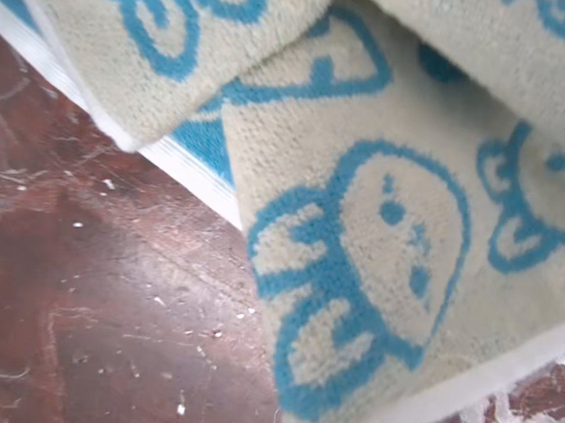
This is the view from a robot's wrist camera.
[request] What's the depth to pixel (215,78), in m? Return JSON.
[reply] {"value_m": 0.110}
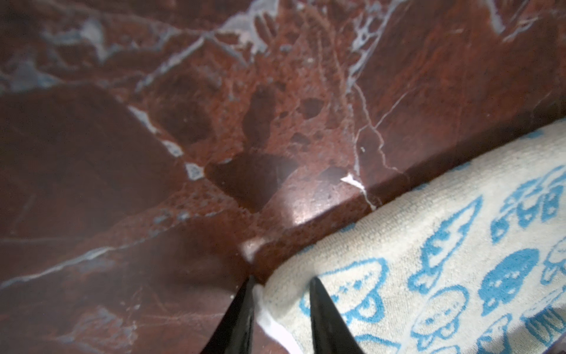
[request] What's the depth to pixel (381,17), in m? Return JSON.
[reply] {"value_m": 0.065}
